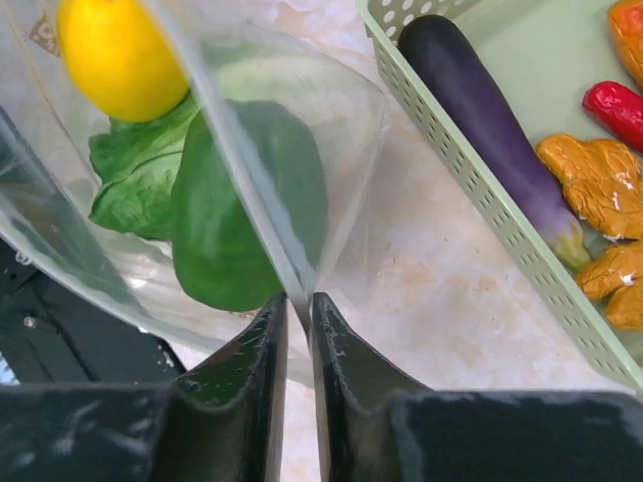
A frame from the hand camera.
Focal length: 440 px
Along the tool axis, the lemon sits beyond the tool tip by 9.3 centimeters.
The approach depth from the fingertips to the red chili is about 15.4 centimeters.
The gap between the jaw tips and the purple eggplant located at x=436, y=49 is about 22.1 centimeters.
